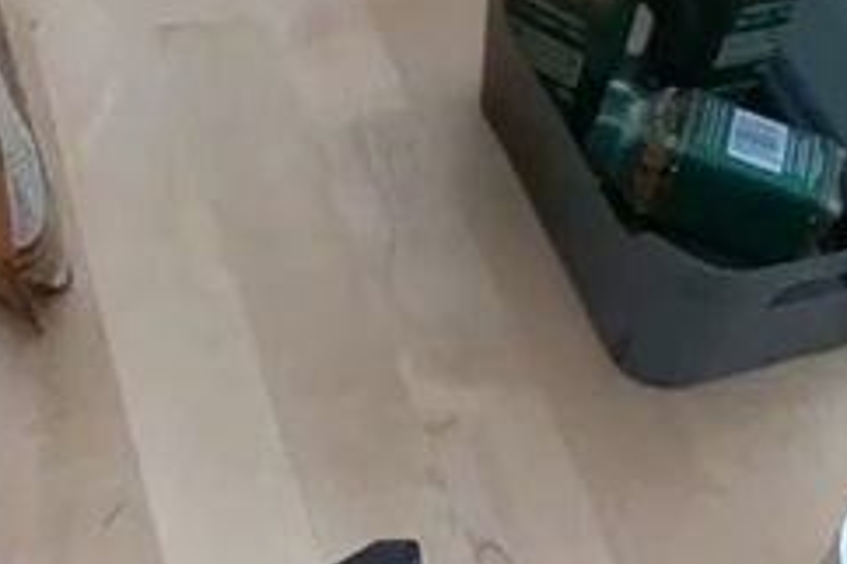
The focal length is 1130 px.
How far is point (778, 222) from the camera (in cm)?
45.0
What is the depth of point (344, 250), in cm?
43.3
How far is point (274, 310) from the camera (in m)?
0.411
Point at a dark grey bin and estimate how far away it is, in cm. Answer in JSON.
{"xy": [698, 324], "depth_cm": 40.2}
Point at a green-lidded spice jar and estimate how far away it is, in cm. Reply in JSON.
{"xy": [726, 176], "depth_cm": 44.3}
